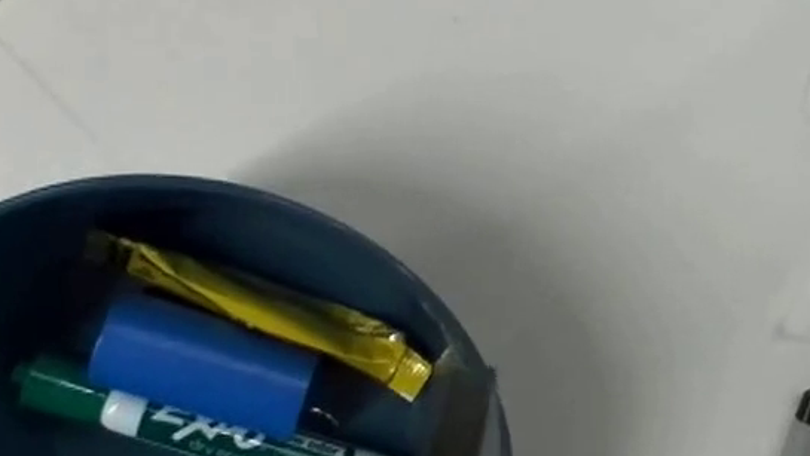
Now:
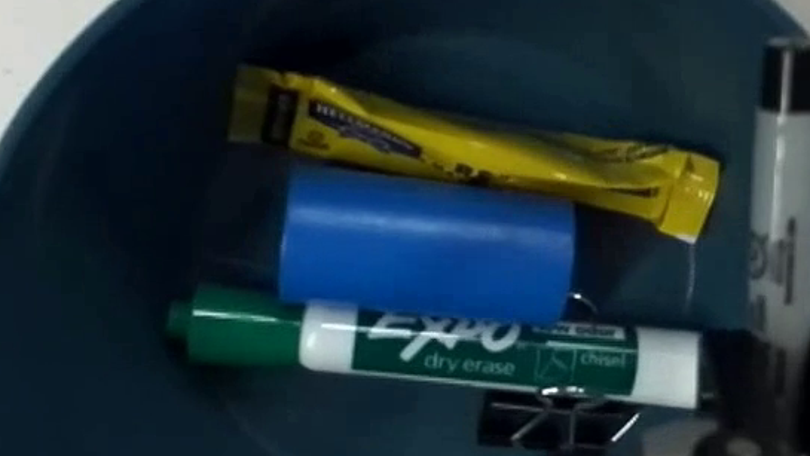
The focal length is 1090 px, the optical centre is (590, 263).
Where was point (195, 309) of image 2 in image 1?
[32, 370]
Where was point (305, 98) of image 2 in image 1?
[136, 251]
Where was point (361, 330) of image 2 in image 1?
[148, 412]
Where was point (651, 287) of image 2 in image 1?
[381, 421]
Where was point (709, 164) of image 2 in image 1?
[420, 358]
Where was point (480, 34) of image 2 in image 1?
[281, 225]
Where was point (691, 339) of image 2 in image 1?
out of view
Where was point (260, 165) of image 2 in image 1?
[101, 278]
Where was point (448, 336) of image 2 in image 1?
[210, 430]
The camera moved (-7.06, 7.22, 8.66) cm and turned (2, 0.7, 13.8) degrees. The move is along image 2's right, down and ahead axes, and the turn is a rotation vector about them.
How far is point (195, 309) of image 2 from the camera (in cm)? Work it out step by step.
Match in image 1: (32, 370)
Lens distortion: small
Corrected for the turn = (32, 370) rotated by (-2, -0.7, -13.8) degrees = (59, 542)
Parallax in y = 542 - 309 = 233 px
Pixels from centre = 542 - 263 = 279 px
Depth = (focal length × move down - pixels from centre × move ahead) / parallax = (1090 × 7.22 - 279 × 8.66) / 233 = (7869.8 - 2416.14) / 233 = 5453.66 / 233 = 23.4 cm
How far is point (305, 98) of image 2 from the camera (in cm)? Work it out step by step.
Match in image 1: (136, 251)
Lens distortion: small
Corrected for the turn = (136, 251) rotated by (-2, -0.7, -13.8) degrees = (134, 400)
Parallax in y = 400 - 98 = 302 px
Pixels from centre = 400 - 263 = 137 px
Depth = (focal length × move down - pixels from centre × move ahead) / parallax = (1090 × 7.22 - 137 × 8.66) / 302 = (7869.8 - 1186.42) / 302 = 6683.38 / 302 = 22.1 cm
